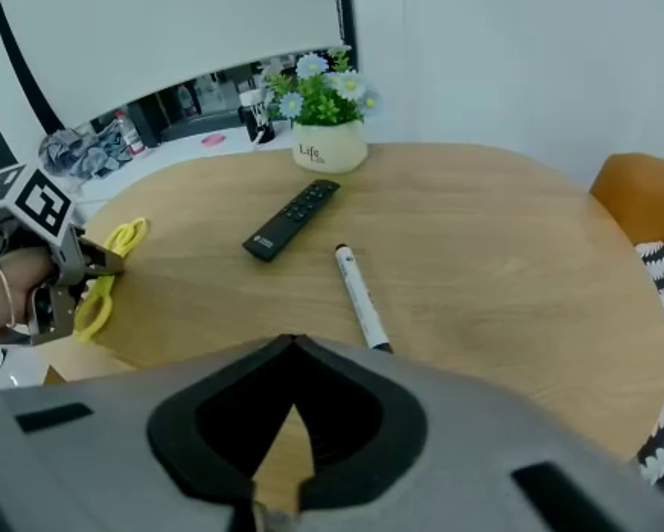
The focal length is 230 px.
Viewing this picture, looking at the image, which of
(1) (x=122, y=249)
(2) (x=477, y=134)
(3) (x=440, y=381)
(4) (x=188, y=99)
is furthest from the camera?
(4) (x=188, y=99)

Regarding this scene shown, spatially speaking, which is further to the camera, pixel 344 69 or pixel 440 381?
pixel 344 69

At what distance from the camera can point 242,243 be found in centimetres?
27.1

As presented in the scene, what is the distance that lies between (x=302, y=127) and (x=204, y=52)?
56.1 cm

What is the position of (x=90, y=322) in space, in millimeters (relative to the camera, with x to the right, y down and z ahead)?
(-295, 88, 198)

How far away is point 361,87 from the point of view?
0.727 ft

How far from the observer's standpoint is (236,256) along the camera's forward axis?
0.26 m

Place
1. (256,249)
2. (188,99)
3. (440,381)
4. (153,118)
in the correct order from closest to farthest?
1. (440,381)
2. (256,249)
3. (153,118)
4. (188,99)

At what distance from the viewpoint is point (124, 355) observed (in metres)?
0.18

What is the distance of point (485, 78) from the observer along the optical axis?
0.37 m

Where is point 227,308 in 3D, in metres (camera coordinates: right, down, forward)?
(-0.102, 0.045, 0.216)

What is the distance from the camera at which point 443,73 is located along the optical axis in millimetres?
386

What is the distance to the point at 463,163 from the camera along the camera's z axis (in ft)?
1.14

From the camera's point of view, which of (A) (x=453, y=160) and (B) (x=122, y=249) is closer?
(B) (x=122, y=249)

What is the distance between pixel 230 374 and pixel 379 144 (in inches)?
17.78

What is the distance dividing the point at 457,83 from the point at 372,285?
1.692 feet

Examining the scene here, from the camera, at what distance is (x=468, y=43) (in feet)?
1.06

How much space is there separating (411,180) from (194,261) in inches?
12.83

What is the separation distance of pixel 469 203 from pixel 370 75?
37.3 cm

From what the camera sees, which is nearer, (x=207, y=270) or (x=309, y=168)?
(x=207, y=270)

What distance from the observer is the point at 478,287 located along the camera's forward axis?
0.21 m

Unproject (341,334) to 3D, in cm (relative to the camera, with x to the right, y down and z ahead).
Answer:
(0.9, 5.9, 19.9)

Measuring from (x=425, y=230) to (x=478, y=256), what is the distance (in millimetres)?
65
